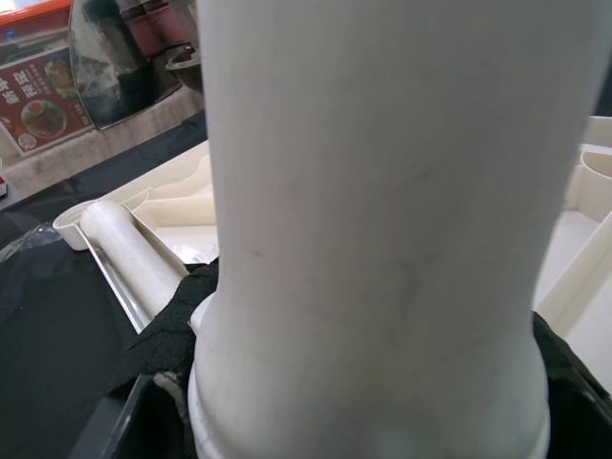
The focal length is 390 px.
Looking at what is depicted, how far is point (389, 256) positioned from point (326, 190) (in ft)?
0.04

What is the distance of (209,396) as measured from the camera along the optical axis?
0.06 m

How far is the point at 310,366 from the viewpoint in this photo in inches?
2.20

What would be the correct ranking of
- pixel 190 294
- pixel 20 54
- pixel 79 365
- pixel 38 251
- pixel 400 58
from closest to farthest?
pixel 400 58 → pixel 190 294 → pixel 79 365 → pixel 38 251 → pixel 20 54

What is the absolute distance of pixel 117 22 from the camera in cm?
97.3

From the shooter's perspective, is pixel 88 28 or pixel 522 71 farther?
pixel 88 28

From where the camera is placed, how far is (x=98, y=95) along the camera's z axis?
95.0 centimetres

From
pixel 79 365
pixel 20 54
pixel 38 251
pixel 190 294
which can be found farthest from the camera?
pixel 20 54

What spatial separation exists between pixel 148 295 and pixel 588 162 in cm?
32.1

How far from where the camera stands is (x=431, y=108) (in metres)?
0.04

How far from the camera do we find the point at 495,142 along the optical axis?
4.7 cm

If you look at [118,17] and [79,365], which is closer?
[79,365]

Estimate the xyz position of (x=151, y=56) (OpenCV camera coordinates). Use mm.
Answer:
(-427, -475, 1050)

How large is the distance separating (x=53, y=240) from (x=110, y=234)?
6.98 inches

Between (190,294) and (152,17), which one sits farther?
(152,17)

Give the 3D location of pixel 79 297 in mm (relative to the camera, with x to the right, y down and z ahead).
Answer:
(-209, 60, 354)

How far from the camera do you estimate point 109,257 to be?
0.35 metres

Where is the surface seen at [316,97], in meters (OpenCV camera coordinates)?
(0.001, -0.015, 0.045)

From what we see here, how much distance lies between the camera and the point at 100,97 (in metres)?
0.95

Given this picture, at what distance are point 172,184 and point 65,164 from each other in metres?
0.68

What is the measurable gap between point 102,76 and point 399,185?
1.10m

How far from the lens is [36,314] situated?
0.35m

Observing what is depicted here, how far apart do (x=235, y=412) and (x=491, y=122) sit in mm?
53
